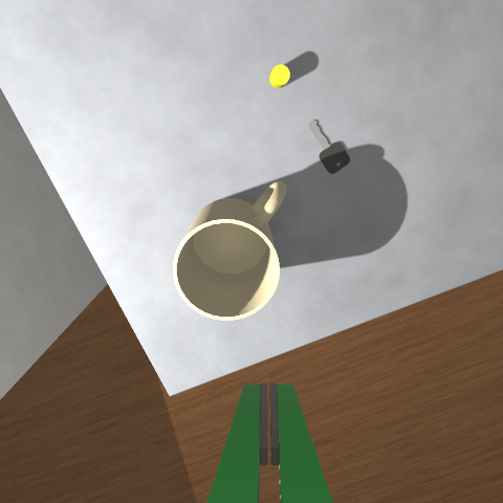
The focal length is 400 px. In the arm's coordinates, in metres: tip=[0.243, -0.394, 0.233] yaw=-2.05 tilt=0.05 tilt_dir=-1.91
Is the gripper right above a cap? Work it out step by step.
Cap: pixel (279, 75)
Spot straight below the gripper: (250, 203)
Gap right in the picture ≈ 0.027 m
Gap up in the picture ≈ 0.112 m
Picture right, in the arm's axes = (cos(yaw), sin(yaw)) = (cos(-2.05), sin(-2.05)) = (-0.461, -0.887)
Picture up, in the arm's axes = (-sin(yaw), cos(yaw)) = (0.887, -0.461)
Move = gap right · picture right + gap up · picture up = 0.027 · (-0.461, -0.887) + 0.112 · (0.887, -0.461) = (0.087, -0.076) m
Goal = tip + move = (0.243, -0.394) + (0.087, -0.076) = (0.330, -0.470) m
Distance to move = √(0.087² + (-0.076)²) = 0.116 m
Lined up (within 0.02 m)? 0.116 ≥ 0.02, so no
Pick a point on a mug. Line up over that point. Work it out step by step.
Mug: pixel (230, 257)
Spot straight below the gripper: (250, 203)
Gap right in the picture ≈ -0.022 m
Gap up in the picture ≈ -0.054 m
Picture right, in the arm's axes = (cos(yaw), sin(yaw)) = (cos(-2.05), sin(-2.05)) = (-0.461, -0.887)
Picture up, in the arm's axes = (-sin(yaw), cos(yaw)) = (0.887, -0.461)
Move = gap right · picture right + gap up · picture up = -0.022 · (-0.461, -0.887) + (-0.054) · (0.887, -0.461) = (-0.038, 0.044) m
Goal = tip + move = (0.243, -0.394) + (-0.038, 0.044) = (0.205, -0.350) m
Distance to move = √((-0.038)² + 0.044²) = 0.058 m
Lined up before moving (within 0.02 m)? 0.058 ≥ 0.02, so no
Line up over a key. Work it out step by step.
Key: pixel (330, 151)
Spot straight below the gripper: (250, 203)
Gap right in the picture ≈ 0.078 m
Gap up in the picture ≈ 0.049 m
Picture right, in the arm's axes = (cos(yaw), sin(yaw)) = (cos(-2.05), sin(-2.05)) = (-0.461, -0.887)
Picture up, in the arm's axes = (-sin(yaw), cos(yaw)) = (0.887, -0.461)
Move = gap right · picture right + gap up · picture up = 0.078 · (-0.461, -0.887) + 0.049 · (0.887, -0.461) = (0.008, -0.092) m
Goal = tip + move = (0.243, -0.394) + (0.008, -0.092) = (0.251, -0.486) m
Distance to move = √(0.008² + (-0.092)²) = 0.092 m
Lined up before moving (within 0.02 m)? 0.092 ≥ 0.02, so no
